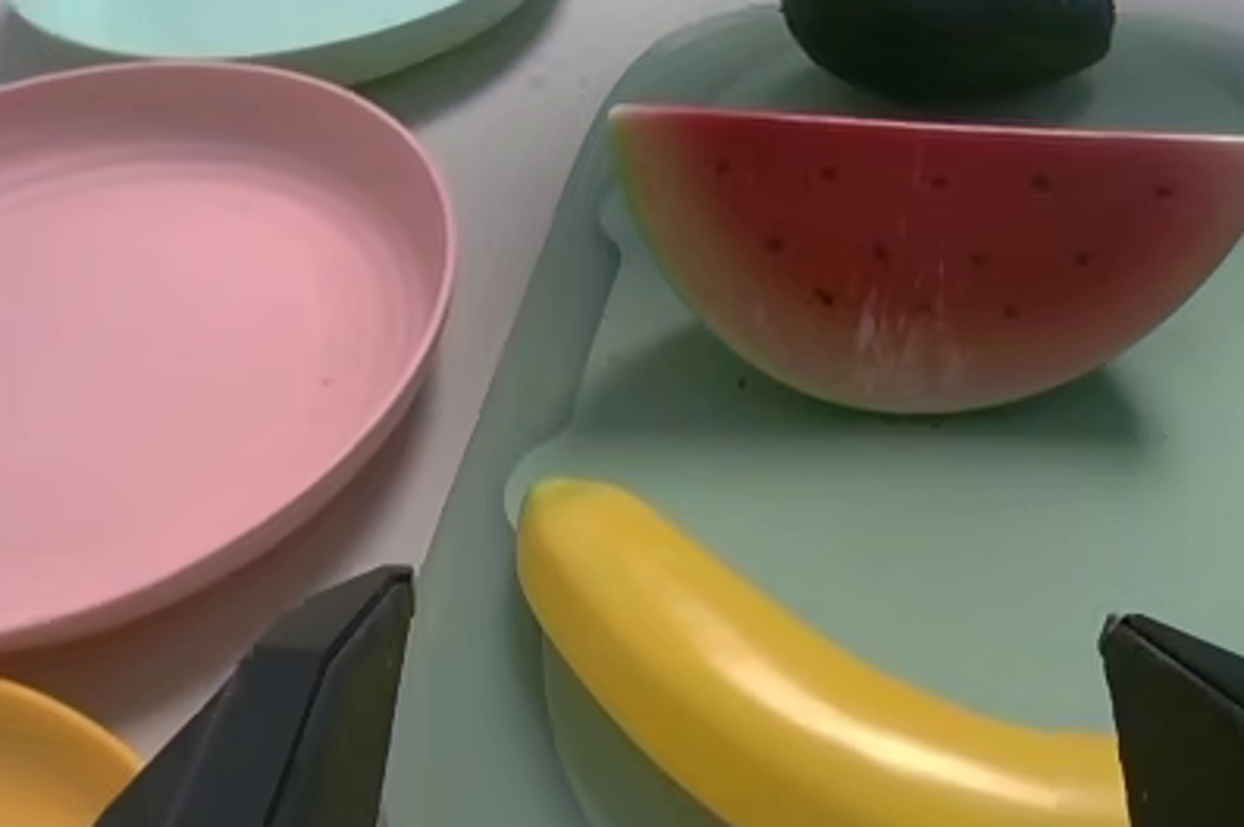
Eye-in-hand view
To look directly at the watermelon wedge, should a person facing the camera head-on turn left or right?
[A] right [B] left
[B]
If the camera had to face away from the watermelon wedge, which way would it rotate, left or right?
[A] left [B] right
[A]
